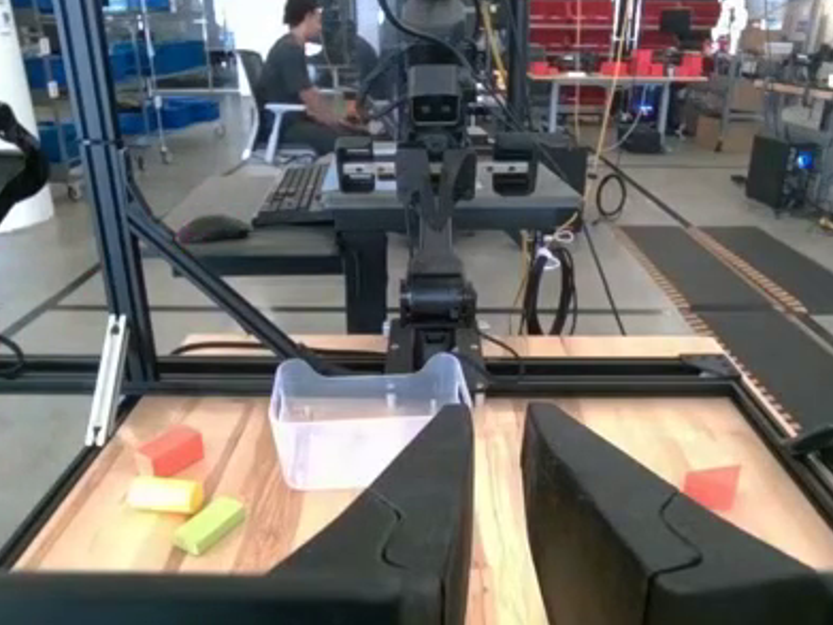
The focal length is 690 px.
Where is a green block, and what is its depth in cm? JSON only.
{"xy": [218, 517], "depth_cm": 61.2}
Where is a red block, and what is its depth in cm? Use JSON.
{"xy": [175, 449], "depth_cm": 68.6}
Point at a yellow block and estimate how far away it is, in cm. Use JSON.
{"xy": [171, 495], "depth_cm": 63.1}
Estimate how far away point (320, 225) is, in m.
1.25
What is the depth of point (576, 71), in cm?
481.0
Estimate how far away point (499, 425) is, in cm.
78.4
